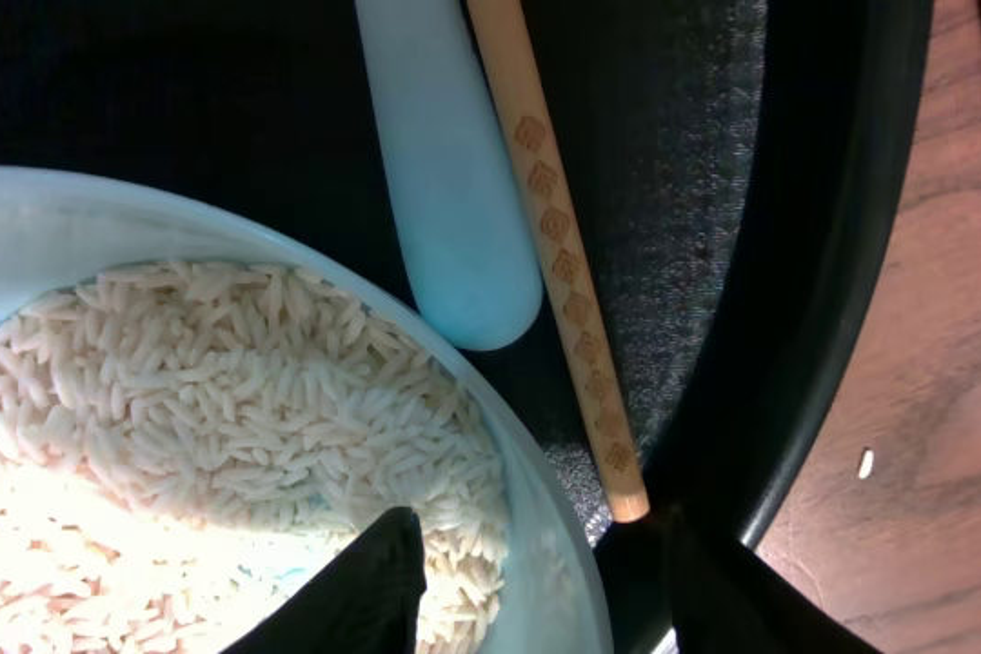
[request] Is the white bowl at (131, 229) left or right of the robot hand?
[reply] Left.
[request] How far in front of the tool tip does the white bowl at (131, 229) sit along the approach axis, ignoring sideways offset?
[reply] Roughly 1.3 cm.
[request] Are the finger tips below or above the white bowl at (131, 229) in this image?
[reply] Below.
